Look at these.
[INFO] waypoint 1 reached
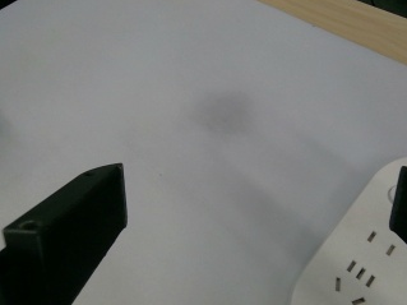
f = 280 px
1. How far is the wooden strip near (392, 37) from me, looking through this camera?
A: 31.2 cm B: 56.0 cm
A
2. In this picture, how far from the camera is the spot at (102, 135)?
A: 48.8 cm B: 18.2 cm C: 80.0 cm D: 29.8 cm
D
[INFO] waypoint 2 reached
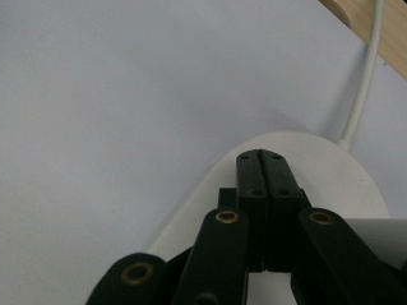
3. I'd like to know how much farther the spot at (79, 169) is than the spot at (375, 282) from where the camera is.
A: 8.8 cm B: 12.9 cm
A
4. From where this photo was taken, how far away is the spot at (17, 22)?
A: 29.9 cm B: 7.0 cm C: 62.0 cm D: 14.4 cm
D
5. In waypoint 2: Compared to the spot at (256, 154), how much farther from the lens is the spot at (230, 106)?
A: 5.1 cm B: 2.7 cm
A
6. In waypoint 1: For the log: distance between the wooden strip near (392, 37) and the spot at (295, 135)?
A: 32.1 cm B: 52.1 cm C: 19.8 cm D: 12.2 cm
C
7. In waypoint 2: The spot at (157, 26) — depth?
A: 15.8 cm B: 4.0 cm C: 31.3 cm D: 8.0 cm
A
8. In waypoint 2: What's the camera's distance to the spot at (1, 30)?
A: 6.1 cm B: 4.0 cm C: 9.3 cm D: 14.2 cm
D
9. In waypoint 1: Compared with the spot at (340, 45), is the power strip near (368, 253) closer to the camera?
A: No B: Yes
B
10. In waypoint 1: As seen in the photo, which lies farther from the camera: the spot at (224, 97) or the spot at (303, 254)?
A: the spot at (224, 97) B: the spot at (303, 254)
A
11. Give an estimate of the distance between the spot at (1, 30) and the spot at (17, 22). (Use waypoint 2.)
0.8 cm.
